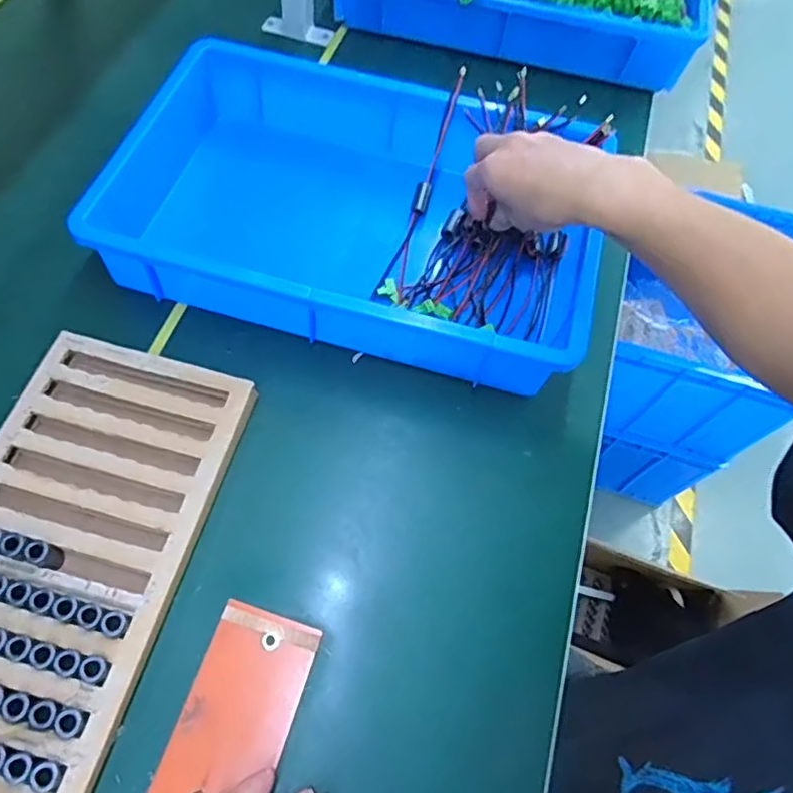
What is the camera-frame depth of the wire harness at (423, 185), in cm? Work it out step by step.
Edge pixels: (467, 71), (380, 298)
Real size across the line of sight ≈ 23.9 cm
Apparent size = √((467 − 380)² + (298 − 71)²) = 243 px
Focal length ≈ 600 px
Depth = focal length × real size ÷ apparent size = 600 × 23.9 ÷ 243 = 59.0 cm
